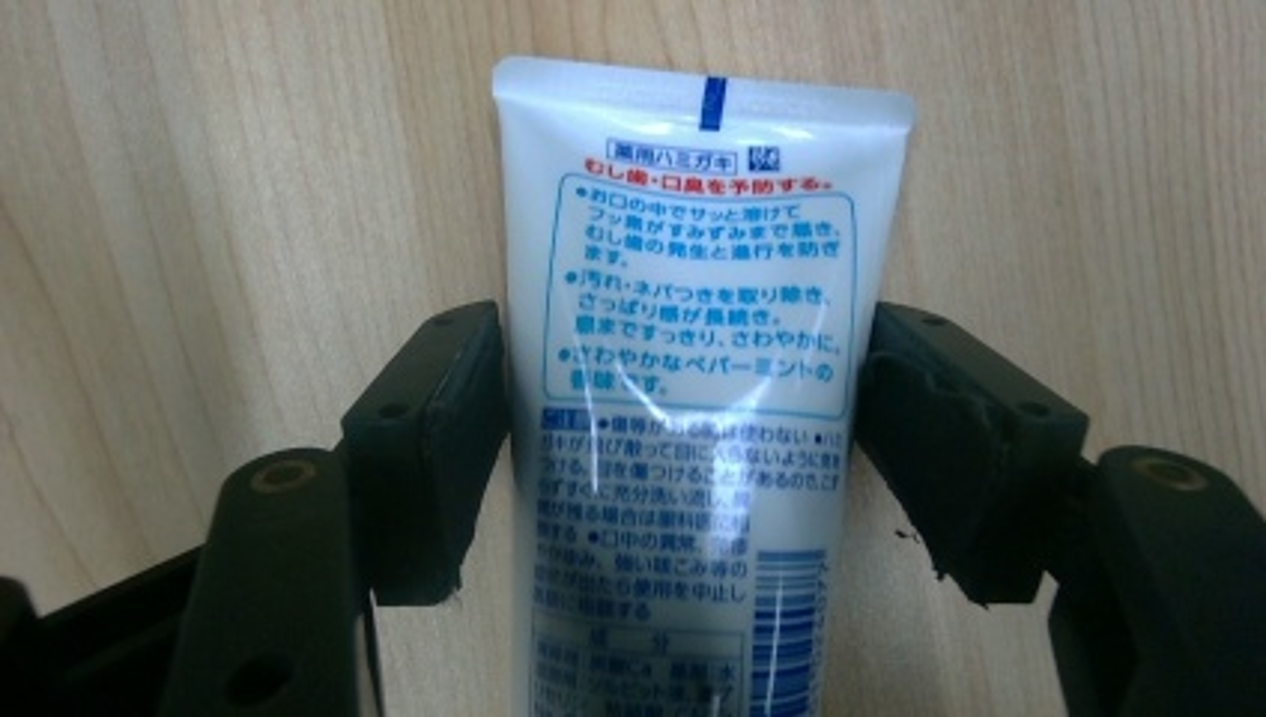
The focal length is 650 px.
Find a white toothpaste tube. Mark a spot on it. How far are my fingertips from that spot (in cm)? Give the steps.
Where the fingertips would meet: pixel (691, 370), depth ≈ 11.2 cm
White toothpaste tube: pixel (700, 186), depth ≈ 8.3 cm
Ahead = object depth - fingertip depth = 8.3 - 11.2 = -2.9 cm
Right of the fingertips ≈ -0.1 cm
Down from the fingertips ≈ -2.4 cm
Total distance = sqrt(ahead^2 + right^2 + down^2) = sqrt((-2.9)^2 + (-0.1)^2 + (-2.4)^2) = 3.8 cm
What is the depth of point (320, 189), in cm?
10.5
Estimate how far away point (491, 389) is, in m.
0.087
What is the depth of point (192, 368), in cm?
10.6
